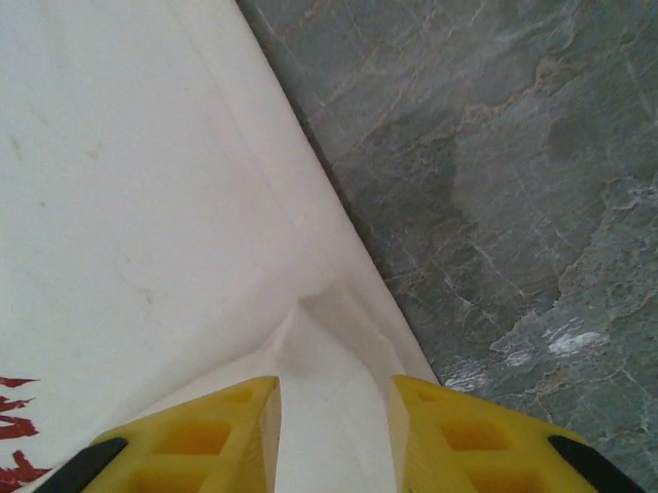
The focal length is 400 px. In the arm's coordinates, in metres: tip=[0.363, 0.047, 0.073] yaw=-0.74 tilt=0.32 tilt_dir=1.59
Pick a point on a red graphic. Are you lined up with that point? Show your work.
Red graphic: pixel (22, 475)
Where the gripper would land: (368, 308)
Offset right in the image ≈ -0.169 m
Offset up in the image ≈ -0.100 m
Image right, in the arm's axes = (cos(yaw), sin(yaw)) = (cos(-0.74), sin(-0.74)) = (0.738, -0.674)
Image up, in the arm's axes = (-sin(yaw), cos(yaw)) = (0.674, 0.738)
Move = offset right * image right + offset up * image up = -0.169 * (0.738, -0.674) + (-0.100) * (0.674, 0.738) = (-0.192, 0.040) m
New position = tip + move = (0.363, 0.047) + (-0.192, 0.040) = (0.171, 0.087) m
Distance to move = sqrt((-0.192)^2 + 0.040^2) = 0.196 m
Lined up (within 0.02 m)? 0.196 >= 0.02, so no
